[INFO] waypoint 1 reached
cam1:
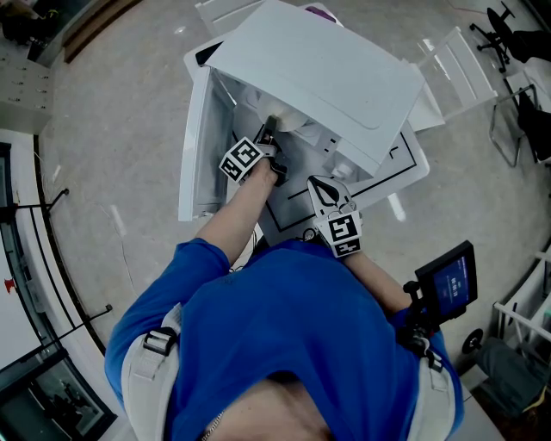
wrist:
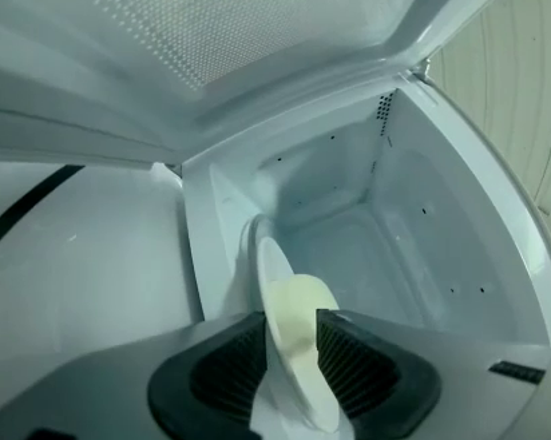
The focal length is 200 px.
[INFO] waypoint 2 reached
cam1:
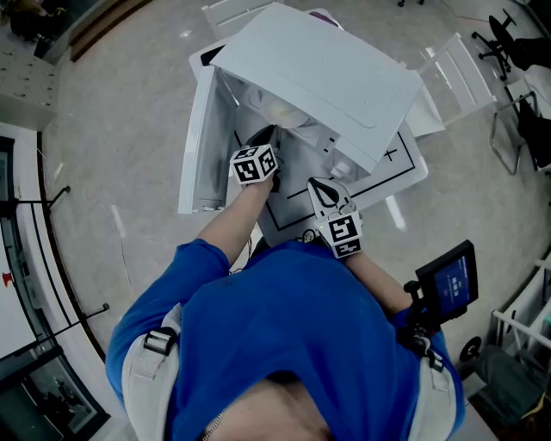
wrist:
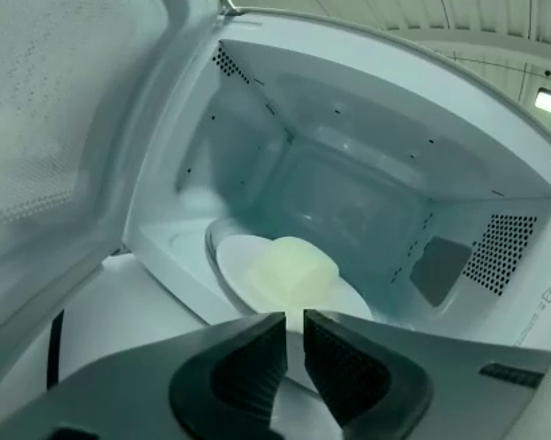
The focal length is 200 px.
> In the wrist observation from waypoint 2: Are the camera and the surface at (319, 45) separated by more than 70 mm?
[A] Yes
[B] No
A
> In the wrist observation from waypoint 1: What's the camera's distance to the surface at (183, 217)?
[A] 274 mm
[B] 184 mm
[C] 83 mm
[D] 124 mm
B
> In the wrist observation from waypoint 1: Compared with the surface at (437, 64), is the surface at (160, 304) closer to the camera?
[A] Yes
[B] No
A
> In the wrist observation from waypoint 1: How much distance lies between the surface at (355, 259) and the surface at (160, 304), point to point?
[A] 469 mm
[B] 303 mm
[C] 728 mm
B
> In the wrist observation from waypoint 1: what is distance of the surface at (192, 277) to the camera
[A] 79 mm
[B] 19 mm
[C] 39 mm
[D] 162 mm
D
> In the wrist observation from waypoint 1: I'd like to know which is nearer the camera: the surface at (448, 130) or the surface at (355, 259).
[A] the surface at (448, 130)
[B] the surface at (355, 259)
A
